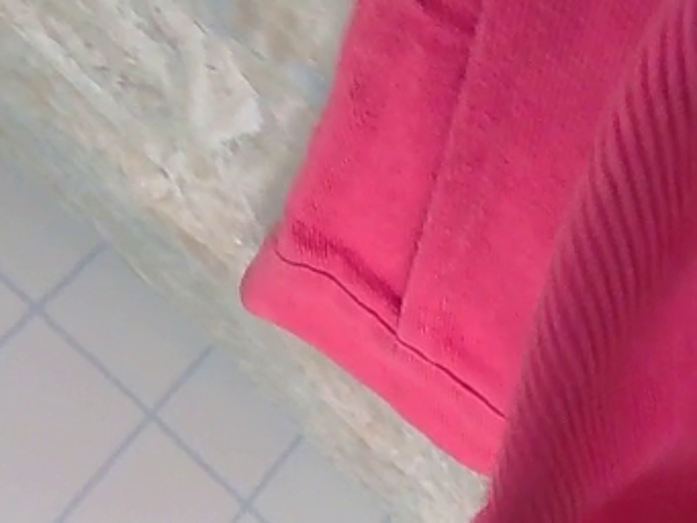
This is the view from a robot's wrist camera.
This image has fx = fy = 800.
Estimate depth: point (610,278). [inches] Approx. 3.9 inches
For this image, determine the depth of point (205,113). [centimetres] Approx. 22.1 centimetres
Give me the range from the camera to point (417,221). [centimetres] Approx. 18.2 centimetres
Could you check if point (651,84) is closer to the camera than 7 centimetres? No
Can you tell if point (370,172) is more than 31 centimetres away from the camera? No
